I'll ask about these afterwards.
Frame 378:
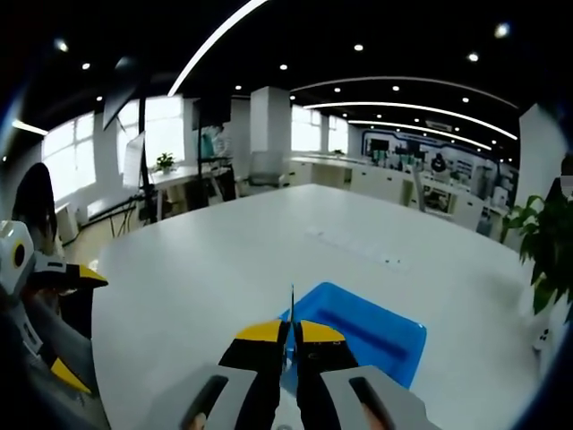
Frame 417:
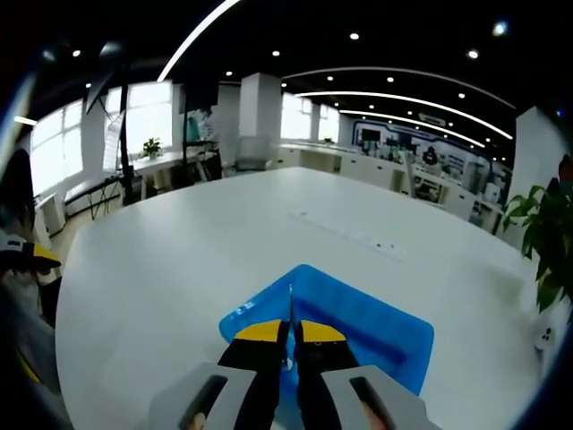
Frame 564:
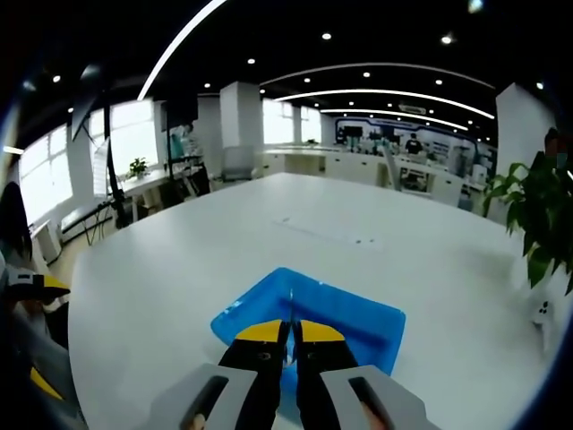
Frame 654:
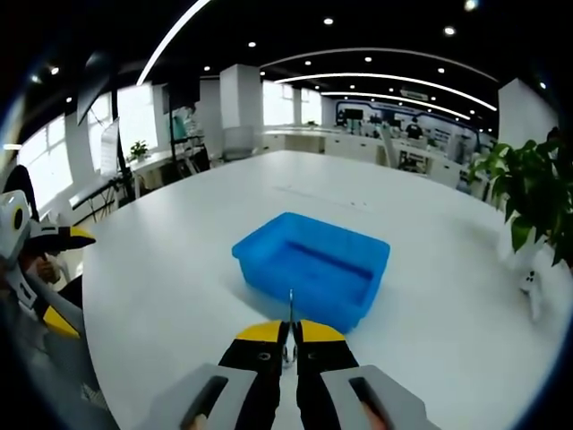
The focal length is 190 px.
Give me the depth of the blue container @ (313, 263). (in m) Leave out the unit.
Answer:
0.27
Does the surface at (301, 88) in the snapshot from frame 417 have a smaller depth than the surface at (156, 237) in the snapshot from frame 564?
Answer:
no
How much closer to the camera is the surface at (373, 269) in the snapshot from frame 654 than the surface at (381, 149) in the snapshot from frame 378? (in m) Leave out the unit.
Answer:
4.15
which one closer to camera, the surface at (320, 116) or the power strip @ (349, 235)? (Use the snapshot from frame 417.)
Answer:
power strip @ (349, 235)
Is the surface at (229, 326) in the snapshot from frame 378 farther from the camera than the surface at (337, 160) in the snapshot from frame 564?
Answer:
no
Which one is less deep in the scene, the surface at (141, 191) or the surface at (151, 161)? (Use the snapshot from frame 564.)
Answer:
surface at (141, 191)
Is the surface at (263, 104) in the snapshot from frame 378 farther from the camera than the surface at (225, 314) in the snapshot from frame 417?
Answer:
yes
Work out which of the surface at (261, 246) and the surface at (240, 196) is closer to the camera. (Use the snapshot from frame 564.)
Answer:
surface at (261, 246)
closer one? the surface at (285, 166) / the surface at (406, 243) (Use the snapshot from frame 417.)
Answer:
surface at (406, 243)
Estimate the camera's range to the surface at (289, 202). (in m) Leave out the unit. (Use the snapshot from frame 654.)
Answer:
0.46
